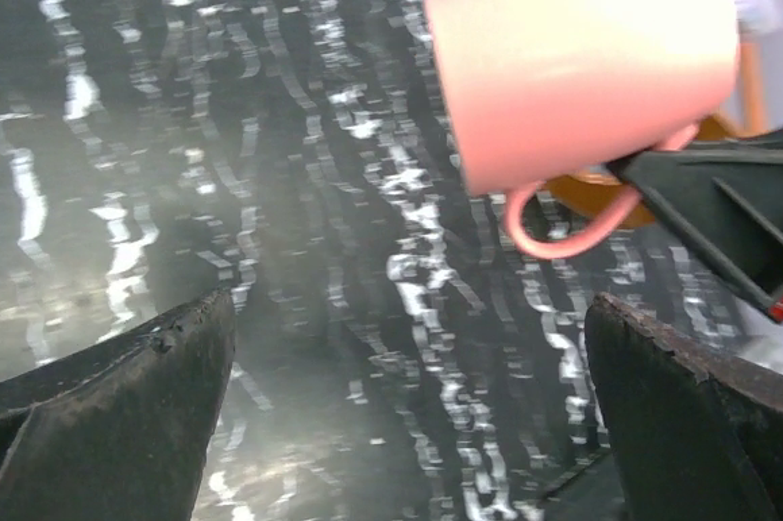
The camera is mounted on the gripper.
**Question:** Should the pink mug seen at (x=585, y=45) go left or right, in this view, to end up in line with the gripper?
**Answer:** left

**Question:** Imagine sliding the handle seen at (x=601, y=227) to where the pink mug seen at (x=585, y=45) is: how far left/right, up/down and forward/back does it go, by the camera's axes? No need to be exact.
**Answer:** 2 cm left / 6 cm up / 5 cm back

